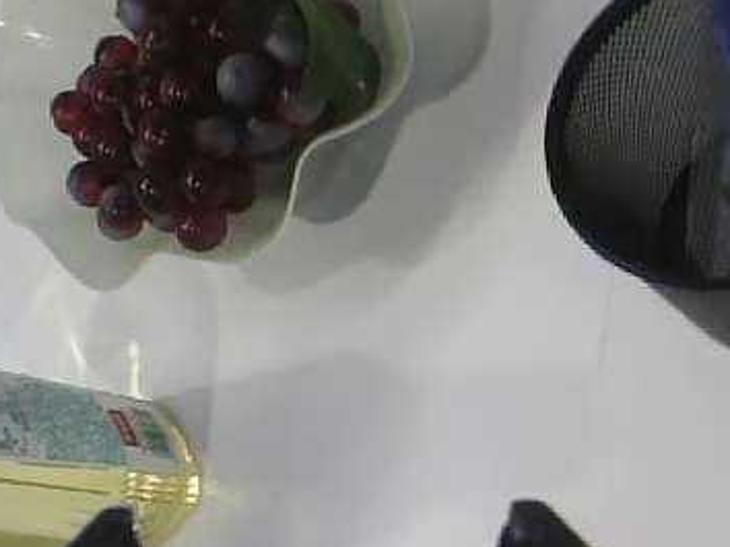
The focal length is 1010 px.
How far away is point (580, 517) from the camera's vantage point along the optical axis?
32.3cm

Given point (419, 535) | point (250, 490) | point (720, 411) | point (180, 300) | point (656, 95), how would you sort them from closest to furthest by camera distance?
point (656, 95) → point (720, 411) → point (419, 535) → point (250, 490) → point (180, 300)

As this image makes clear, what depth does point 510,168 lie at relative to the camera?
369 millimetres

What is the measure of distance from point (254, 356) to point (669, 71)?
0.677 ft

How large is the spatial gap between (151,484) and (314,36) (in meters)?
0.18

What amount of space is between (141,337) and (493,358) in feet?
0.56

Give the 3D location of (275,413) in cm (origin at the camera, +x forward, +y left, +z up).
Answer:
(39.4, 3.5, -5.5)

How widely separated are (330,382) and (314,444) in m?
0.02

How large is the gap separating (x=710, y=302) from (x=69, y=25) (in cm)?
34.4

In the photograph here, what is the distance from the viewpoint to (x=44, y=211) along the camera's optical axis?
421 millimetres

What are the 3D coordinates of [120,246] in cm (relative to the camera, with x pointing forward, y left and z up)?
(40.1, 9.8, 1.1)

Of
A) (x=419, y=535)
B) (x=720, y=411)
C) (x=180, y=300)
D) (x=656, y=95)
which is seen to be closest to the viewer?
(x=656, y=95)

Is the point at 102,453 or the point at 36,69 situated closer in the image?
the point at 102,453

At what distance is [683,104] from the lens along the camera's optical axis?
27.5cm

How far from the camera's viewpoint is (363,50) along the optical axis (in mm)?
359

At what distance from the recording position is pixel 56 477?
1.109ft

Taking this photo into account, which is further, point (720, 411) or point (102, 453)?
point (102, 453)

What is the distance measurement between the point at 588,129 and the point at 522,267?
0.10 m

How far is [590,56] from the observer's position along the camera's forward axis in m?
0.25

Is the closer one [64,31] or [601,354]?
[601,354]

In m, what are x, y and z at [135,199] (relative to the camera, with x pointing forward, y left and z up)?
(0.375, 0.086, 0.028)

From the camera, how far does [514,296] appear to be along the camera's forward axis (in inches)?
13.95

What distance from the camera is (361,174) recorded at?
40.2 cm
